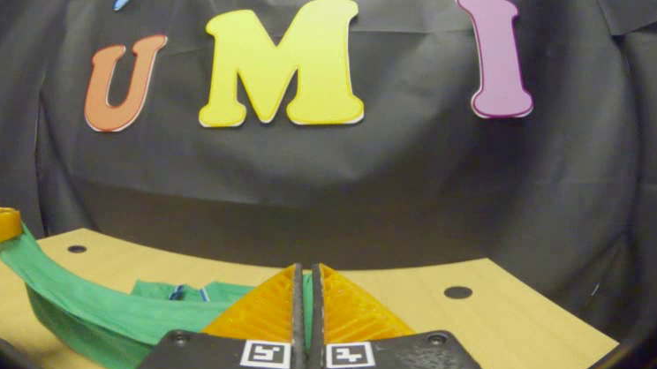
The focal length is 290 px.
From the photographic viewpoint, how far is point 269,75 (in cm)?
51.4

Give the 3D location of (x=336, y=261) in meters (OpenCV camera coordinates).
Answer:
(0.018, 0.189, 0.586)

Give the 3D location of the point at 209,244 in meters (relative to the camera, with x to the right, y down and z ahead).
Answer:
(-0.266, 0.165, 0.593)

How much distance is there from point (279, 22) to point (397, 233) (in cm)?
56.2

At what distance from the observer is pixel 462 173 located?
1.647ft

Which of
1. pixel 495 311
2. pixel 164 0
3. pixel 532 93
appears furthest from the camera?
pixel 164 0

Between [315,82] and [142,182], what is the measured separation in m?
0.473

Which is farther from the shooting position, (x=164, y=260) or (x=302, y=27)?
(x=164, y=260)

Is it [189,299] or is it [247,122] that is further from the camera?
[247,122]

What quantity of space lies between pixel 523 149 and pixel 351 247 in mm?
420

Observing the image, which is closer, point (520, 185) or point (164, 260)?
point (520, 185)

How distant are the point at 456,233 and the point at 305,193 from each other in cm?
33.3

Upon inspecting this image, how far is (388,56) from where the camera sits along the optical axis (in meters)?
0.480

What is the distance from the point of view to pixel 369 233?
1.824ft

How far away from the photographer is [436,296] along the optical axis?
46.6 centimetres

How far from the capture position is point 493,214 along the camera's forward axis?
0.524 m

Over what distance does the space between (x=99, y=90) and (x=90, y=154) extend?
0.695 ft

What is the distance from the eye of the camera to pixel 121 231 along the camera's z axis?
24.04 inches

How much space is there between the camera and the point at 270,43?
508mm

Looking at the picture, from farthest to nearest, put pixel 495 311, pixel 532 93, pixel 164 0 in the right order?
pixel 164 0, pixel 532 93, pixel 495 311

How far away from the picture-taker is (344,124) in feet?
1.664

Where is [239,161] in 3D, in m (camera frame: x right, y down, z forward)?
(-0.174, -0.049, 0.535)

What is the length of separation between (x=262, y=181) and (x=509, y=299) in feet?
1.788
